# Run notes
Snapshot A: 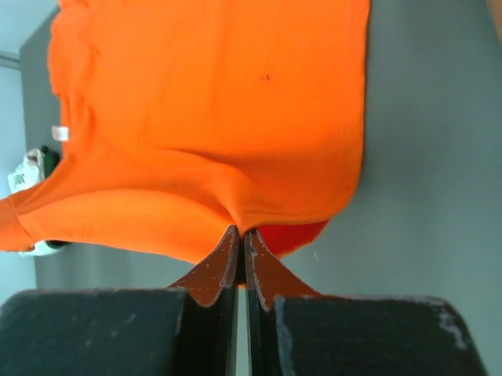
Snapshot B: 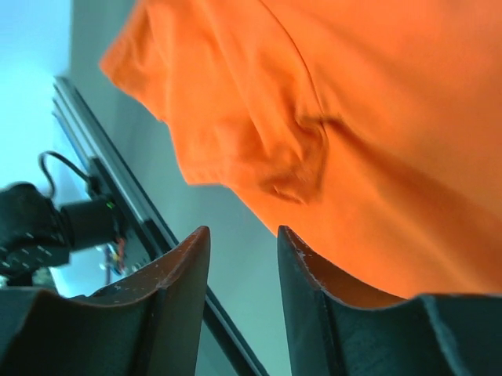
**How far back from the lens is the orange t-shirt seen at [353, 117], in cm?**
14.8 cm

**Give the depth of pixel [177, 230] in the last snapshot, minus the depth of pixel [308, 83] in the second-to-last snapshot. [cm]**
4.6 cm

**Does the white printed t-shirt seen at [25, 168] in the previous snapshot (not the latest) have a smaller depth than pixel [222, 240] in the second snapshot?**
no

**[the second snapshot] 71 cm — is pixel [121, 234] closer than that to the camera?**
yes

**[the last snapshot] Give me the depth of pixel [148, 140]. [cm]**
32.6 cm

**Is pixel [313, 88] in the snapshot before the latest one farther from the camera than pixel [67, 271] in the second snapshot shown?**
no

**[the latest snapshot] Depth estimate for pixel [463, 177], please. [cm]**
12.2 cm

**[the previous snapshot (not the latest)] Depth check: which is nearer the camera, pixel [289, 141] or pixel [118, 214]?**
pixel [289, 141]

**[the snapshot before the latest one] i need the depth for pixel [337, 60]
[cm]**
25.4 cm

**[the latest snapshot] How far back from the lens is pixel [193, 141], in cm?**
25.1 cm

